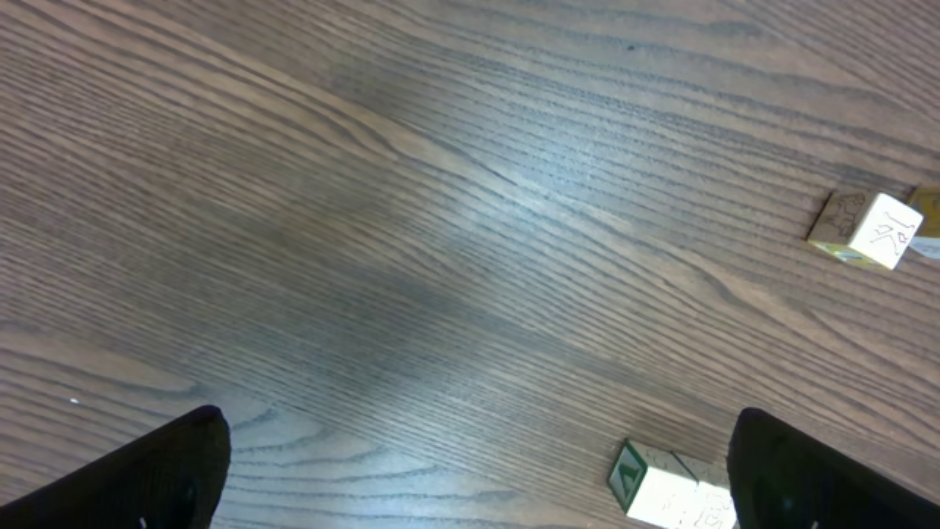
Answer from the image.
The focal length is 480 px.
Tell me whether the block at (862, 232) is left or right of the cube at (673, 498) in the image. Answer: right
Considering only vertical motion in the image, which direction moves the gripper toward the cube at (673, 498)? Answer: down
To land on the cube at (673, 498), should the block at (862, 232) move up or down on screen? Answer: down
